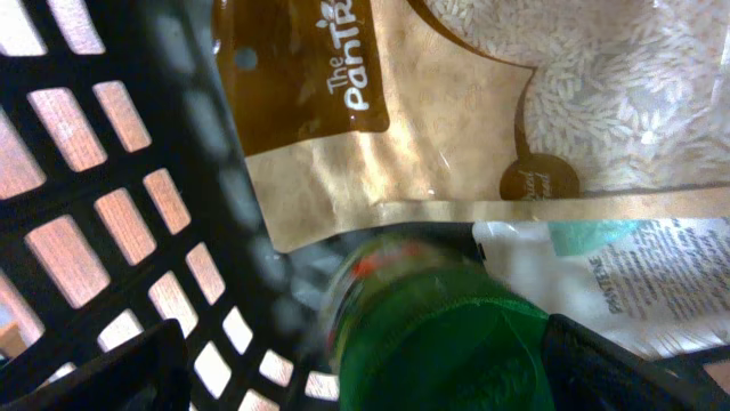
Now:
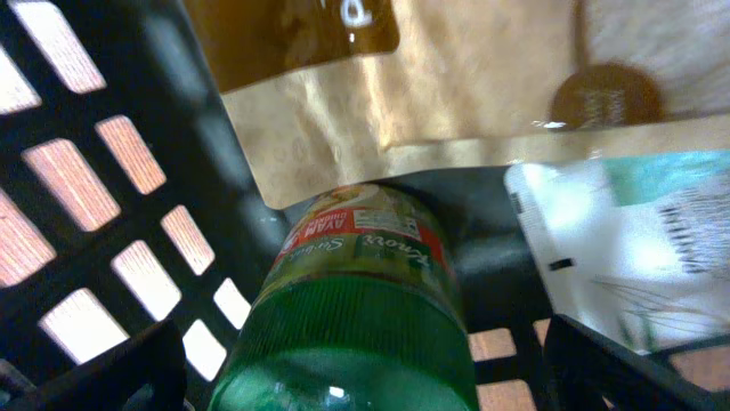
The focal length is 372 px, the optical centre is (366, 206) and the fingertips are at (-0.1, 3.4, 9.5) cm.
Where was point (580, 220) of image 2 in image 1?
[531, 266]
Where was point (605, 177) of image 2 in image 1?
[549, 234]
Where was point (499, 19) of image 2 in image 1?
[463, 118]
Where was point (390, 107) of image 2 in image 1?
[380, 173]
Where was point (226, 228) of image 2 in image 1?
[236, 264]
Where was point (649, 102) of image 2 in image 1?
[572, 182]
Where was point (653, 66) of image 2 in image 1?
[572, 157]
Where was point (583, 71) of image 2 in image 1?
[523, 158]
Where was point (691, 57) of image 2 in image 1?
[596, 154]
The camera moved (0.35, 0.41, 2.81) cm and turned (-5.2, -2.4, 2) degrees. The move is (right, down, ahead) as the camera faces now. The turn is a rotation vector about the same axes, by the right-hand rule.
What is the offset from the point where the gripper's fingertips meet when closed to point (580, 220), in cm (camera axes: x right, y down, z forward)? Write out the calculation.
Match in image 1: (531, 266)
Lens distortion: small
With the camera's turn undone = (531, 266) rotated by (5.2, 2.4, -2) degrees = (550, 227)
Parallax in x = 550 - 580 = -30 px
Pixels from centre = 550 - 366 = 184 px
Depth = (focal length · move right - pixels from centre · move ahead) / parallax = (372 · 0.35 - 184 · 2.81) / (-30) = (130.2 - 517.04) / (-30) = -386.84 / (-30) = 12.9 cm
Right of the camera = (x - centre x) · depth / focal length = (580 - 366) · 12.9 / 372 = 7.4 cm
Down from the camera = (y - centre y) · depth / focal length = (220 - 206) · 12.9 / 372 = 0.5 cm
Offset = (right, down, depth) - fingertips = (7.4, 0.5, 12.9) - (-0.1, 3.4, 9.5) = (7.5, -2.9, 3.4) cm
Would the fingertips close on that exact spot? no
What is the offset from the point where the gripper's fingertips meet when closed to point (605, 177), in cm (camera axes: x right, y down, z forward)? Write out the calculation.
Match in image 1: (549, 234)
Lens distortion: small
With the camera's turn undone = (549, 234) rotated by (5.2, 2.4, -2) degrees = (569, 194)
Parallax in x = 569 - 605 = -36 px
Pixels from centre = 569 - 366 = 203 px
Depth = (focal length · move right - pixels from centre · move ahead) / parallax = (372 · 0.35 - 203 · 2.81) / (-36) = (130.2 - 570.43) / (-36) = -440.23 / (-36) = 12.2 cm
Right of the camera = (x - centre x) · depth / focal length = (605 - 366) · 12.2 / 372 = 7.8 cm
Down from the camera = (y - centre y) · depth / focal length = (177 - 206) · 12.2 / 372 = -1.0 cm
Offset = (right, down, depth) - fingertips = (7.8, -1.0, 12.2) - (-0.1, 3.4, 9.5) = (7.9, -4.4, 2.7) cm
Would the fingertips close on that exact spot? no
